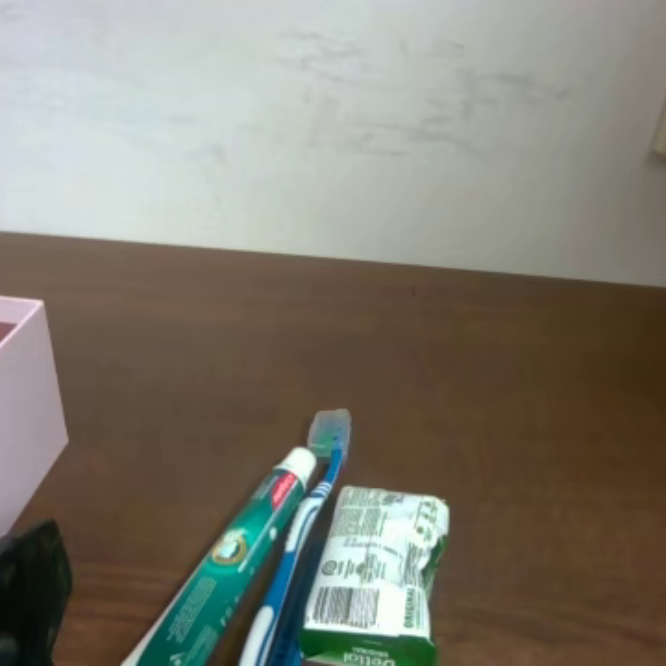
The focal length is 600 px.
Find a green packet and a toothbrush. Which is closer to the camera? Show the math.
Green packet: at (367, 618), depth: about 23.4 cm
Toothbrush: at (330, 433), depth: about 36.0 cm
Depths: 23.4 < 36.0
Closer: green packet
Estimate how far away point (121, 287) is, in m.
0.525
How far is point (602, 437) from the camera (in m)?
0.412
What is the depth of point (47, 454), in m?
0.323
